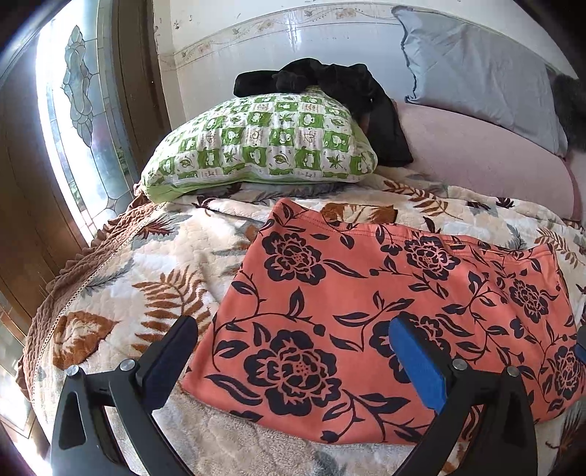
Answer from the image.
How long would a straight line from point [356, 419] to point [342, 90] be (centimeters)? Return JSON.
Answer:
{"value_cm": 57.8}
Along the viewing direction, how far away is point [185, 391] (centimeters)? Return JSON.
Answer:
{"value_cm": 15.6}
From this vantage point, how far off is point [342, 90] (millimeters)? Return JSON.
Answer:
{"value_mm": 415}
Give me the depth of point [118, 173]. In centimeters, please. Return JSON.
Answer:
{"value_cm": 65.9}
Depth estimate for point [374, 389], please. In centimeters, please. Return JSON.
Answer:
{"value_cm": 13.3}
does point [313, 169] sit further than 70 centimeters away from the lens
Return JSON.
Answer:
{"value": false}
